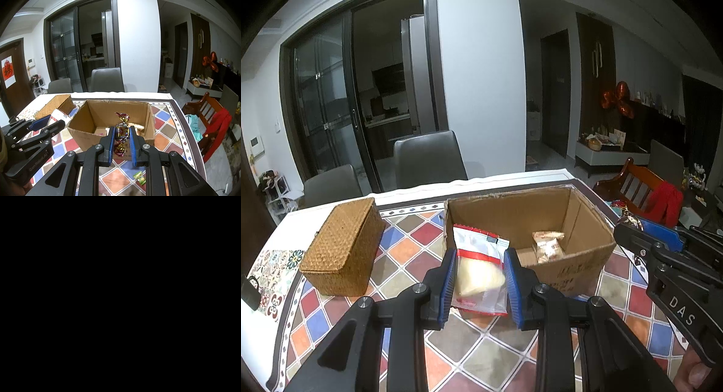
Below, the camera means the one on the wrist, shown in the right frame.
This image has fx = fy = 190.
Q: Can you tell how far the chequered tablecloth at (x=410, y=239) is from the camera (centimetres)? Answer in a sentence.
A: From the lens, the chequered tablecloth at (x=410, y=239) is about 44.4 centimetres away.
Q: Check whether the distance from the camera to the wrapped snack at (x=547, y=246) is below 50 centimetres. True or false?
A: true
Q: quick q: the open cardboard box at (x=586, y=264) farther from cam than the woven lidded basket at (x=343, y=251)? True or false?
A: false
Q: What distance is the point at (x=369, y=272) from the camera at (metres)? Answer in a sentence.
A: Looking through the camera, the point at (x=369, y=272) is about 0.344 metres away.
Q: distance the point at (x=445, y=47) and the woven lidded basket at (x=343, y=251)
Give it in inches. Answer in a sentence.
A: The segment joining the point at (x=445, y=47) and the woven lidded basket at (x=343, y=251) has a length of 52.0 inches.
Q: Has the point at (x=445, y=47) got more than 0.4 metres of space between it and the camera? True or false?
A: true
